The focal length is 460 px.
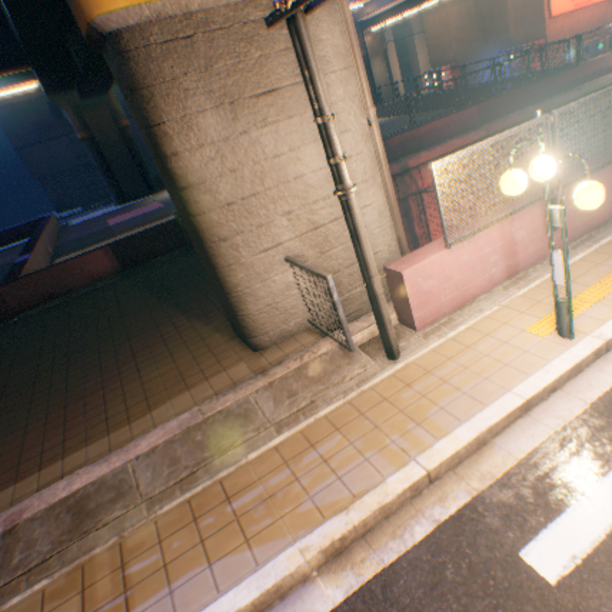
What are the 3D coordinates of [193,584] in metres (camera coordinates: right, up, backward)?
(-0.98, -2.49, -4.16)

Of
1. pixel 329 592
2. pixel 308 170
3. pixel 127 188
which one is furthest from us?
pixel 127 188

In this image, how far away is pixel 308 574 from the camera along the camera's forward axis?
3981 millimetres

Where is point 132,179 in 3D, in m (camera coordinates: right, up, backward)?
(-11.80, 8.73, -34.21)

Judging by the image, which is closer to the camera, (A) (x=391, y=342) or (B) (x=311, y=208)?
(A) (x=391, y=342)

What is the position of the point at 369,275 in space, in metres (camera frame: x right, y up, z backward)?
(0.81, 0.37, -5.62)

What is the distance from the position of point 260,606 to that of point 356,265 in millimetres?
5084

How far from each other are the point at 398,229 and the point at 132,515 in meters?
5.97

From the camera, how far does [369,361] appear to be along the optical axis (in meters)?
6.21

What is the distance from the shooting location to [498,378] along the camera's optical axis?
5096 millimetres

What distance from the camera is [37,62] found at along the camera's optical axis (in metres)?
20.5

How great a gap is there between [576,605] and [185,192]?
6114 mm

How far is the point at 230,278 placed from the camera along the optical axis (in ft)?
22.6

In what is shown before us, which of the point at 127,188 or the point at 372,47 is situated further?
the point at 372,47

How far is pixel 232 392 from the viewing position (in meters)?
6.41

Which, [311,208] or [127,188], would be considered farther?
[127,188]

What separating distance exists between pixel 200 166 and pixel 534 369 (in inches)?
193

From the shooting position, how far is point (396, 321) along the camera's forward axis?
6.92 meters

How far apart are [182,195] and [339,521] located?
4.59 m

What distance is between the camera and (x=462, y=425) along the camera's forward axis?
4648 mm

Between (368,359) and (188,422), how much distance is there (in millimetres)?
2493

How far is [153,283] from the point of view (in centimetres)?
1304

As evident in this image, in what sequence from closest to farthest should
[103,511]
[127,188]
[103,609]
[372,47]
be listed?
[103,609]
[103,511]
[127,188]
[372,47]
